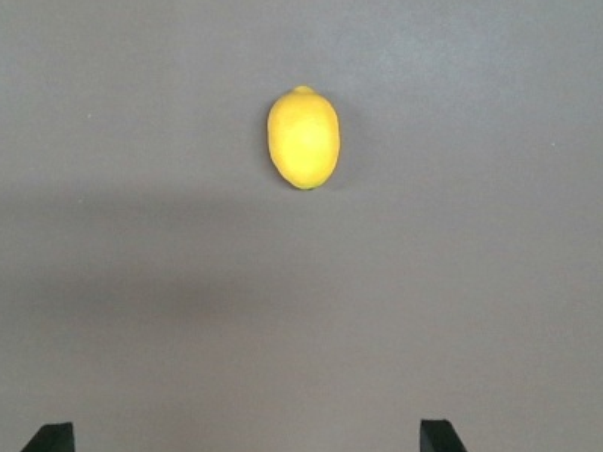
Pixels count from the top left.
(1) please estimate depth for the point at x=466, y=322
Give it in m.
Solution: 0.588 meters.
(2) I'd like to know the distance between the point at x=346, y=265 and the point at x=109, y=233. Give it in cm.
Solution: 23.5 centimeters.
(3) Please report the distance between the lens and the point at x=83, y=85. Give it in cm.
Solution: 54.1 centimeters.
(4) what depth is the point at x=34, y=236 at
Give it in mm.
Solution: 568 millimeters.
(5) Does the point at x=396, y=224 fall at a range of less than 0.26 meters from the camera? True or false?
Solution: False.
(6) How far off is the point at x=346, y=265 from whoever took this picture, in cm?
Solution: 57.6 centimeters.
